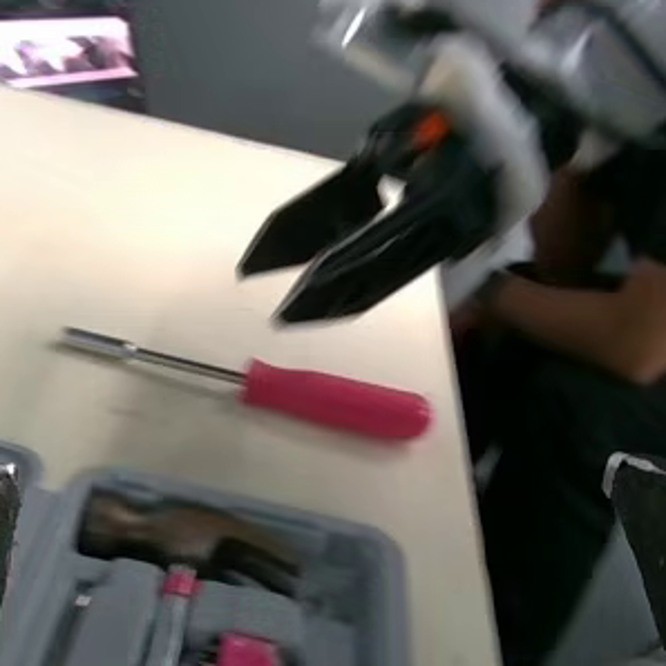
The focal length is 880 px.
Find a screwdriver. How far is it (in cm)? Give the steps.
Position in the image: (331, 401)
Endpoints: (60, 341), (429, 423)
Span in pixels = √((429 − 60)² + (423 − 341)²) = 378 px
Actual span ≈ 17.0 cm
Depth = focal length × actual span ÷ span in pixels = 880 × 17.0 ÷ 378 = 39.6 cm
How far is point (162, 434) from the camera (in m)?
0.359
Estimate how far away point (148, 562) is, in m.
0.278
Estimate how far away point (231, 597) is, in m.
0.266
